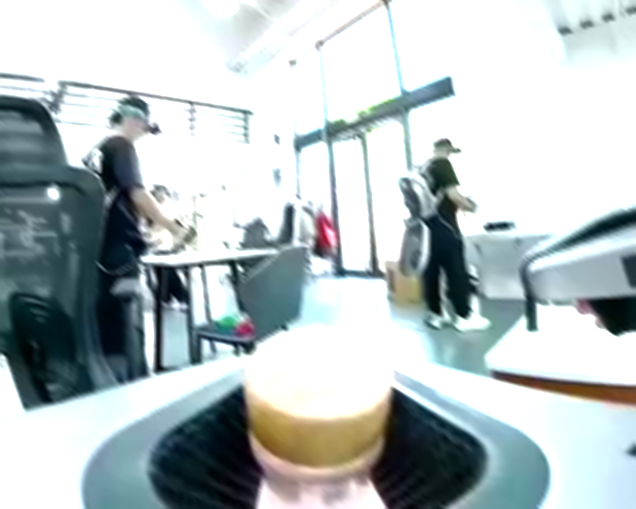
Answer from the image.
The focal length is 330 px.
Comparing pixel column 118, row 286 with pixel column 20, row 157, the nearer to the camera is pixel column 20, row 157.
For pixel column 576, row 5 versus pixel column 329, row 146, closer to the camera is pixel column 576, row 5.
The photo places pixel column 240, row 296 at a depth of 1.32 metres.
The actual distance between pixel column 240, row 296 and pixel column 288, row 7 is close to 5.67 metres.
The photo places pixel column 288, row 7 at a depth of 4.74 metres.
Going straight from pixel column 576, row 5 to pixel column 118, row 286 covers 3.72 metres.
